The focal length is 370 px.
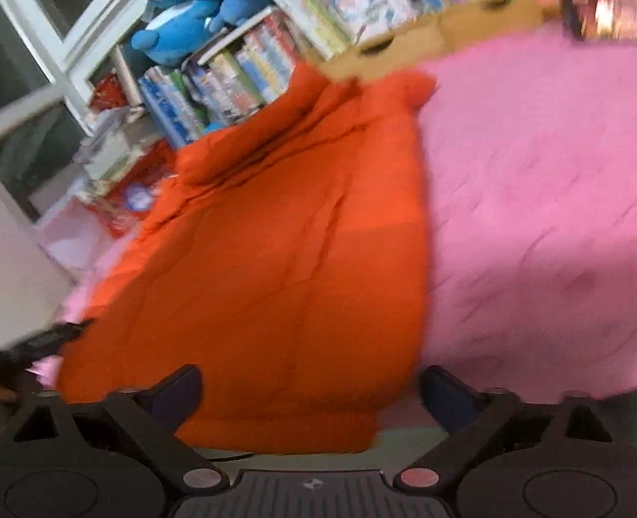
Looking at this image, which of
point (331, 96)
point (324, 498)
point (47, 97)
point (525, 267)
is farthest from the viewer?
point (47, 97)

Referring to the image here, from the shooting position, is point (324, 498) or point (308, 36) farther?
point (308, 36)

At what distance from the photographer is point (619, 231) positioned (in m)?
0.137

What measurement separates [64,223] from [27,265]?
0.542 feet

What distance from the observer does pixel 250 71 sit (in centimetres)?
70.0

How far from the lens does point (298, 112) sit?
414 mm

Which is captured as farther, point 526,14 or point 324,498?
point 526,14

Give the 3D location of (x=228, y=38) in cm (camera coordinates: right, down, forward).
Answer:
(-17.8, -44.8, 63.8)

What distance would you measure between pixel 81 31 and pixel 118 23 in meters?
0.134

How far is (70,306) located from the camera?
541 millimetres

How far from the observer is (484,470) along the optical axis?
0.053 m

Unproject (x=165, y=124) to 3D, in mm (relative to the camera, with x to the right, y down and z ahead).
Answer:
(-338, -305, 742)

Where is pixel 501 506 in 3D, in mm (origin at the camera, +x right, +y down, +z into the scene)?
(29, 38, 43)

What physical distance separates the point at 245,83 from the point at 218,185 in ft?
1.238

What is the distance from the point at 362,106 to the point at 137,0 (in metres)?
0.836

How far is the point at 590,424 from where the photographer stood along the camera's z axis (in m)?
0.065

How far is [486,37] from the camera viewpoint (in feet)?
1.657

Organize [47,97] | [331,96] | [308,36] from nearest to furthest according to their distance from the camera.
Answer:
1. [331,96]
2. [308,36]
3. [47,97]

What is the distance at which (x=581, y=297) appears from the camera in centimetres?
12.9

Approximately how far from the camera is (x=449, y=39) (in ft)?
1.736

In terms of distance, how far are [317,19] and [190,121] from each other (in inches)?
13.68

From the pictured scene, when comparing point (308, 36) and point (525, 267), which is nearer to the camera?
point (525, 267)

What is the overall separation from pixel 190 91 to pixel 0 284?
2.080 feet
